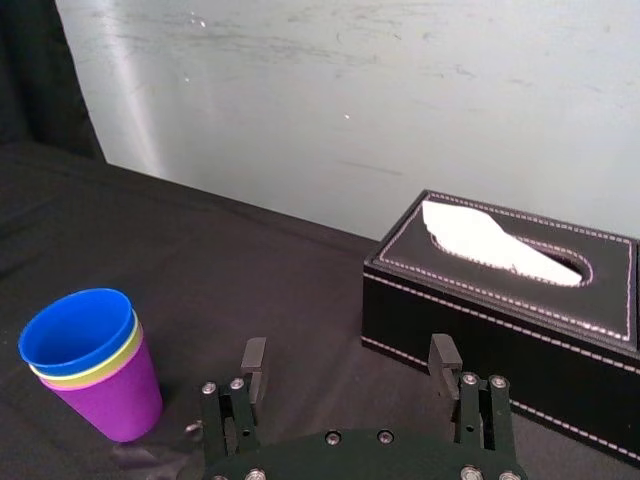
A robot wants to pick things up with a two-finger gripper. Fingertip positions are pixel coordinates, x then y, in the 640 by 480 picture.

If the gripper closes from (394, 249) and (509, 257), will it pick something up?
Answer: No

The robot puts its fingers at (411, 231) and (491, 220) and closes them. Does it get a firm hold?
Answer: Yes

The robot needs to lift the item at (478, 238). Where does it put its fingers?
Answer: [[405, 238], [506, 225]]

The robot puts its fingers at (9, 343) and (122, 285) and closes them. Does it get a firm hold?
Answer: No

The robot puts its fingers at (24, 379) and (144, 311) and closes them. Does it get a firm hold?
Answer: Yes

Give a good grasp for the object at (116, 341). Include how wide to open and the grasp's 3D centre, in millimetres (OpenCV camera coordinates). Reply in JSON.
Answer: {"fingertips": [[25, 396], [157, 319]], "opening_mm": 85, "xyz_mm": [-150, 72, 259]}

